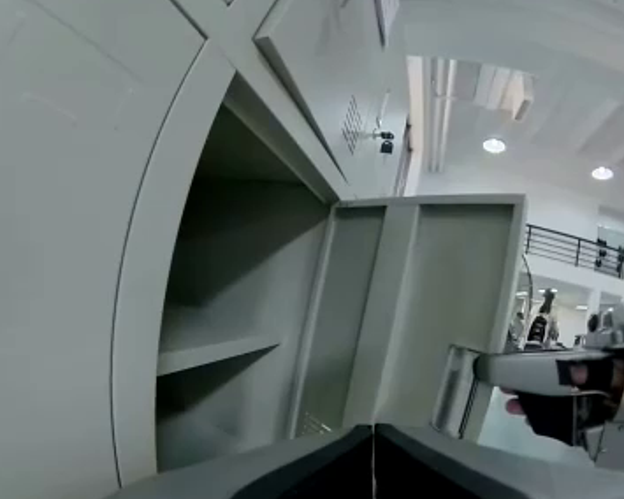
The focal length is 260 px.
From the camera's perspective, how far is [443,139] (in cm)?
531.0

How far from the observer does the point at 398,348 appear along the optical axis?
0.263 m

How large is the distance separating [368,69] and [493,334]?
405 mm

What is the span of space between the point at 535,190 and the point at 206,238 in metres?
6.384

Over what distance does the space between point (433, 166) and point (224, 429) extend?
21.695 feet

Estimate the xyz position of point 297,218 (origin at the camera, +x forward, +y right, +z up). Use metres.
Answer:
(0.427, -0.022, 0.048)

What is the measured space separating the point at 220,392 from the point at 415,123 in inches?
225.16

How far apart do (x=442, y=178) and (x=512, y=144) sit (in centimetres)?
172.2

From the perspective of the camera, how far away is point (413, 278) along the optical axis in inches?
10.74

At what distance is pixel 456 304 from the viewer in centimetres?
22.5

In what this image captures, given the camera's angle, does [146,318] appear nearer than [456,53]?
Yes

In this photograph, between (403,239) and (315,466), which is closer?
(315,466)

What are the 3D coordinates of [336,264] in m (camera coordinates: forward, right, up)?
(0.370, 0.033, -0.020)

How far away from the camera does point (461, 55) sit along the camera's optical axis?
1.183 metres

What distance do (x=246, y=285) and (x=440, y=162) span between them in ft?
21.102

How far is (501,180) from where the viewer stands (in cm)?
483.8

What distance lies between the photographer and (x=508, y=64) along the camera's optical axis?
1074 millimetres

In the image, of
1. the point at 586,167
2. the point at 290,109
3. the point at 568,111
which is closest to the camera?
the point at 290,109

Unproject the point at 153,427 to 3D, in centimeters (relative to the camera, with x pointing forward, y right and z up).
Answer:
(14.0, -10.6, -10.6)

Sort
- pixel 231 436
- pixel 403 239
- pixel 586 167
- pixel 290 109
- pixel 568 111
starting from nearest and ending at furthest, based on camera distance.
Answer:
pixel 290 109 < pixel 403 239 < pixel 231 436 < pixel 568 111 < pixel 586 167

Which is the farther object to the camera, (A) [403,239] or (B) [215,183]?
(B) [215,183]

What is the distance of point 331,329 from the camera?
350 mm

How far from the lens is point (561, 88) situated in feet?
8.988
